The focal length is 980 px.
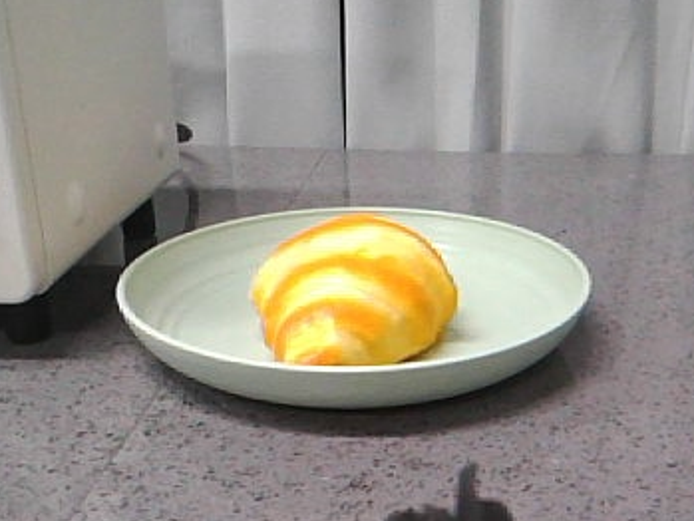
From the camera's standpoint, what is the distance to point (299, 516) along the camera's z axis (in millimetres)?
297

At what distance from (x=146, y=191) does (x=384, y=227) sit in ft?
0.567

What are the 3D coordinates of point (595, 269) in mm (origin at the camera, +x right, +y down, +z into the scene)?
(130, 4, 504)

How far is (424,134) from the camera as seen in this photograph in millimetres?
770

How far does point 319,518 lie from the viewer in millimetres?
295

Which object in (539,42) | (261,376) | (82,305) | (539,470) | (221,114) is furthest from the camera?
(221,114)

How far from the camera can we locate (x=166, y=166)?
0.552 metres

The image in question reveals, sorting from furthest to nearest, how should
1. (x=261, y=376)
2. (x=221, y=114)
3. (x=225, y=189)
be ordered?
1. (x=221, y=114)
2. (x=225, y=189)
3. (x=261, y=376)

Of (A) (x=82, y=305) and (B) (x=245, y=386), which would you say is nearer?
(B) (x=245, y=386)

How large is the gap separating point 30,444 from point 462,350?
0.166m

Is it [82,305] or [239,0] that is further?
[239,0]

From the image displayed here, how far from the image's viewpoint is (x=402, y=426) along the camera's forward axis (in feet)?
1.140

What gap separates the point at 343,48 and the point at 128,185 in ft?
1.036

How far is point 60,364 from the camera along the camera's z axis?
0.405 m

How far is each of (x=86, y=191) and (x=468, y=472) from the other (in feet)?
0.736

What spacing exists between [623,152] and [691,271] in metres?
0.276

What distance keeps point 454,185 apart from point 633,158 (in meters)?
0.163

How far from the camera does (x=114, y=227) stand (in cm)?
47.3

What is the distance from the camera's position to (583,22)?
728mm

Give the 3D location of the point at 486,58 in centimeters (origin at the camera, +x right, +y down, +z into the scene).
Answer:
(10.6, -15.3, 74.8)

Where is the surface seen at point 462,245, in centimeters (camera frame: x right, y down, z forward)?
(5.8, -0.8, 48.8)

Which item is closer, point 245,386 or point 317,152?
point 245,386

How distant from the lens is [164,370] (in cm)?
39.7
